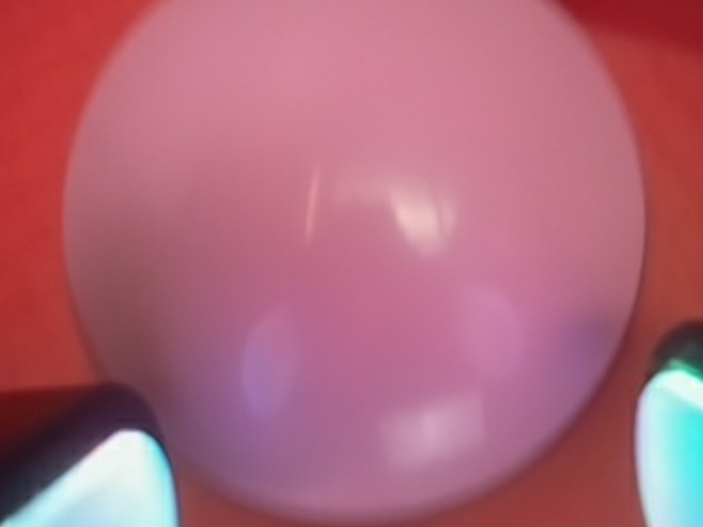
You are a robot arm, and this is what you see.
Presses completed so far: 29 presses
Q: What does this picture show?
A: It shows a close-up of a glossy, round pink object against a red background, with gripper fingertips at the lower edges.
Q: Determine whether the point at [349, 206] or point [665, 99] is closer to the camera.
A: point at [349, 206]
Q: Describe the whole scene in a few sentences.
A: A smooth, shiny pink round object fills most of the view, with several soft reflections on its surface. Behind it is a red-orange background. Two dark gripper fingers with bright pale-blue and teal surfaces show at the lower left and right edges.
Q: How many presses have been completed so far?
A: 29 presses have been completed so far.
